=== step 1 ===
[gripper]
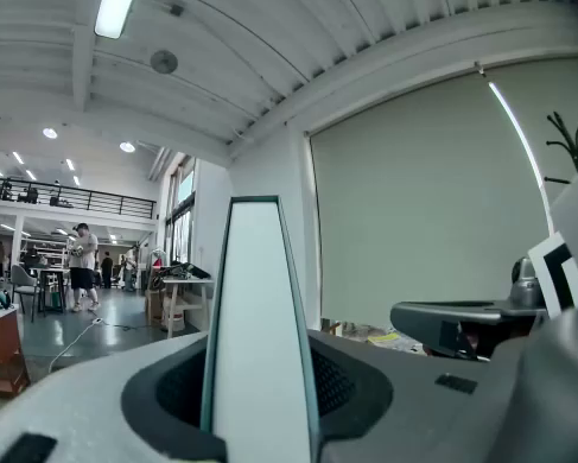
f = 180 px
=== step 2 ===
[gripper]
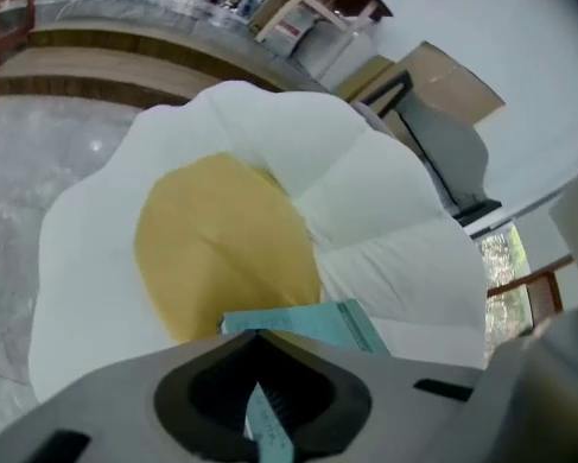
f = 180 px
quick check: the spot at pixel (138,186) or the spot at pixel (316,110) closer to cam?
the spot at pixel (138,186)

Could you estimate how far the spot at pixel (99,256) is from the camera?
0.16 meters

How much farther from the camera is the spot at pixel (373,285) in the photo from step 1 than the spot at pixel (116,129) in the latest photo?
0.92 meters

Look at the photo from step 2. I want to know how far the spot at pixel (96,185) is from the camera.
0.19 meters

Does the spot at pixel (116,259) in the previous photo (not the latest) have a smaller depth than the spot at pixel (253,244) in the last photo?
no

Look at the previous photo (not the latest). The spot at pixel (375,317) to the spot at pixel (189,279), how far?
2.01 meters

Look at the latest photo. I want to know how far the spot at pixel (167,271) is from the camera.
0.19 meters

